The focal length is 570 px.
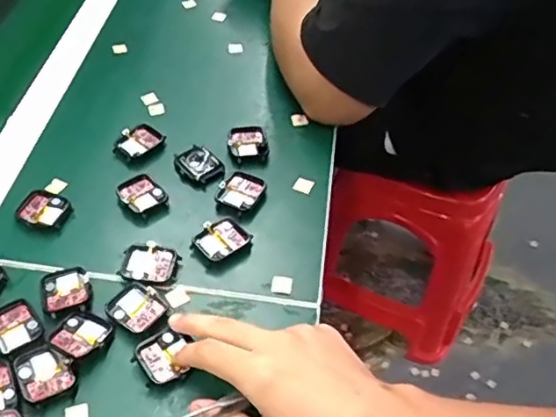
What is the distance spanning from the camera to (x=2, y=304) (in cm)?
42.8

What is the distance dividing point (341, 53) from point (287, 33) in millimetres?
63

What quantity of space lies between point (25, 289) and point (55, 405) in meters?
0.10

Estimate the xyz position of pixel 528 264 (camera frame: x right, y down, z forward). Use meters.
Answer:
(0.653, 0.151, 1.569)

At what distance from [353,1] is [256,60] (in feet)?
0.57

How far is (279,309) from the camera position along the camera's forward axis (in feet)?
1.46

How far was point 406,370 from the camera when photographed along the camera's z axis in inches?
48.84

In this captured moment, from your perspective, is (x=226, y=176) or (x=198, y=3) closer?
(x=226, y=176)

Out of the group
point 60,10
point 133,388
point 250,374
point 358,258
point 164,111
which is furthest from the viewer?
point 358,258

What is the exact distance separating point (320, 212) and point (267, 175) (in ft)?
0.20

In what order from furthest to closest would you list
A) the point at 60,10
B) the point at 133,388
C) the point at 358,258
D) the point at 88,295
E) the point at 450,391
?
the point at 358,258 → the point at 450,391 → the point at 60,10 → the point at 88,295 → the point at 133,388

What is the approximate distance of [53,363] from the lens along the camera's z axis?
39.6 centimetres

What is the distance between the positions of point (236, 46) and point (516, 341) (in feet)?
3.20

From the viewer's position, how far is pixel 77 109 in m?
0.59

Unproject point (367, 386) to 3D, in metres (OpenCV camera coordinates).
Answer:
(0.056, 0.112, 0.359)

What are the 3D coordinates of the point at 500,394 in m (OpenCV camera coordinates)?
(0.462, 0.392, 1.227)

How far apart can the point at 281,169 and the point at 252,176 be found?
1.15 inches

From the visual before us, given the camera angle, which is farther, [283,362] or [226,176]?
[226,176]

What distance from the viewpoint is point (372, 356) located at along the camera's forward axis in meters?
1.26

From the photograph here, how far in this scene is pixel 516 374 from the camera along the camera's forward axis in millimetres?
1245

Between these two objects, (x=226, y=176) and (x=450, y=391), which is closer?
(x=226, y=176)

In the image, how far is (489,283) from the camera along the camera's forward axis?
1.43 meters

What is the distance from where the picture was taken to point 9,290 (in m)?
0.44
